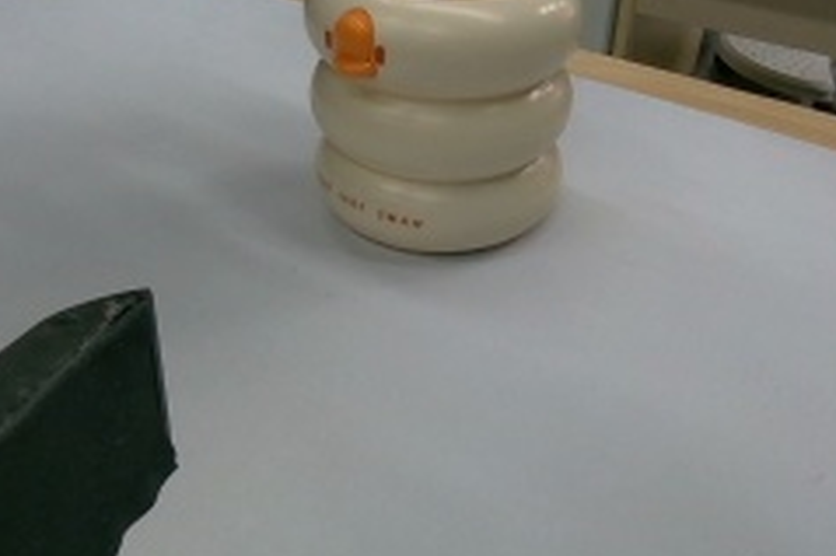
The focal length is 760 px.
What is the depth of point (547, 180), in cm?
30.4
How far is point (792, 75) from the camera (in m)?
1.81
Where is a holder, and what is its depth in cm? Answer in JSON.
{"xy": [442, 96], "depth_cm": 25.8}
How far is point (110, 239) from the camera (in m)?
0.30
